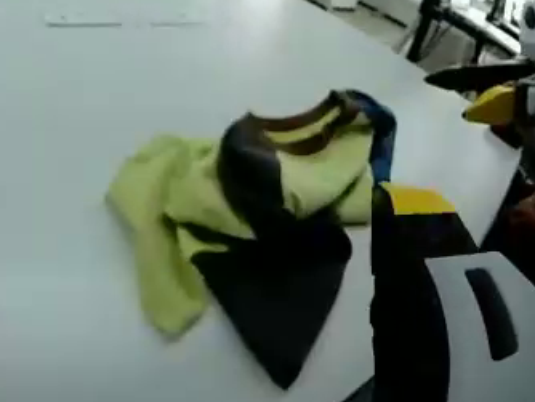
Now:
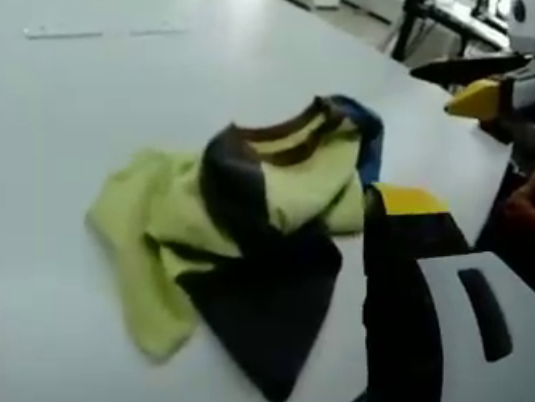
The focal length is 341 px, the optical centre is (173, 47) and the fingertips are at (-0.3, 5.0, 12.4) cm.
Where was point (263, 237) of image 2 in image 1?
[277, 221]
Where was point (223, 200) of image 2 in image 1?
[239, 186]
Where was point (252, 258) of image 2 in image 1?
[265, 240]
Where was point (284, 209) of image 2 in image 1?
[298, 194]
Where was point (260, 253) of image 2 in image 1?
[273, 236]
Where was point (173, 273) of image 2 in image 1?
[189, 253]
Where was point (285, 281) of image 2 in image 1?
[297, 267]
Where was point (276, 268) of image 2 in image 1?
[288, 252]
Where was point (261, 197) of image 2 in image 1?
[277, 183]
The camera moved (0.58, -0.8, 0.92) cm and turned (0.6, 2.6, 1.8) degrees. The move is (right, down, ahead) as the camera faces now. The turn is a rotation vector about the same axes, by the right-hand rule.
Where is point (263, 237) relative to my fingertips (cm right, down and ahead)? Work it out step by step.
In image 1: (277, 221)
Lens distortion: too large to triangulate
Depth by eye ~ 19.9 cm
Right of the camera ~ 6.1 cm
Down from the camera ~ 12.9 cm
From the fingertips = (right, down, depth) - fingertips = (6.1, 12.9, 19.9) - (-0.3, 5.0, 12.4) = (6.4, 7.9, 7.5) cm
Between the fingers? no
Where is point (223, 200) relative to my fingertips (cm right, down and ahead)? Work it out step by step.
In image 1: (239, 186)
Lens distortion: too large to triangulate
Depth by eye ~ 22.7 cm
Right of the camera ~ 3.6 cm
Down from the camera ~ 11.1 cm
From the fingertips = (right, down, depth) - fingertips = (3.6, 11.1, 22.7) - (-0.3, 5.0, 12.4) = (3.9, 6.1, 10.3) cm
Between the fingers? no
